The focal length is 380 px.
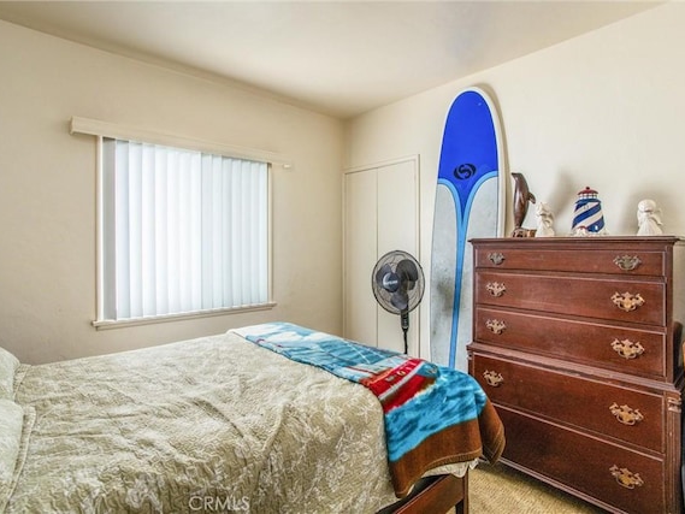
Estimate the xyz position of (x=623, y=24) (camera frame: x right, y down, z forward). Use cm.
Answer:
(160, -133, 222)

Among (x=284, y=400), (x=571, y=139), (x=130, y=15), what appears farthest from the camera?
(x=571, y=139)

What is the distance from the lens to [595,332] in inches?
73.1

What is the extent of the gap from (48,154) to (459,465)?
2.80 m

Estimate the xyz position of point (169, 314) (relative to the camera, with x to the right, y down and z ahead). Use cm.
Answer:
(-127, 42, 272)

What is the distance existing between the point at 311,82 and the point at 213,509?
284 cm

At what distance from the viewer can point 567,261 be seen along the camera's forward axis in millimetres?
1931

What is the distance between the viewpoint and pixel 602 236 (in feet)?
5.99

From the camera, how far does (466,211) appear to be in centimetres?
288

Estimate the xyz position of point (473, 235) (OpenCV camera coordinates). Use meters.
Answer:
(0.96, -0.16, 2.82)

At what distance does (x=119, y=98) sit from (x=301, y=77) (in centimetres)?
128

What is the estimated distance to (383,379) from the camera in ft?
5.14

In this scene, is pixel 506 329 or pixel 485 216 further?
pixel 485 216

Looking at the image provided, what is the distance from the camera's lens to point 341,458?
127 cm

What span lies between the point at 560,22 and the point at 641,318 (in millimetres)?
1705

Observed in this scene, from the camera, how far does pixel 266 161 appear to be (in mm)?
3227

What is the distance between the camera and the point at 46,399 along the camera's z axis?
55.6 inches

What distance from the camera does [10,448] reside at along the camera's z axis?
959mm

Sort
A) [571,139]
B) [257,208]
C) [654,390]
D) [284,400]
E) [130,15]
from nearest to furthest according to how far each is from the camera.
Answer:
[284,400] < [654,390] < [130,15] < [571,139] < [257,208]

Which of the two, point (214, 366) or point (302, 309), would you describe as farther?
point (302, 309)

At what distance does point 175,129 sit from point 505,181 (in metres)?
2.40

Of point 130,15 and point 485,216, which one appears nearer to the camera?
point 130,15

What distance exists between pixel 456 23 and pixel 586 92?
36.0 inches
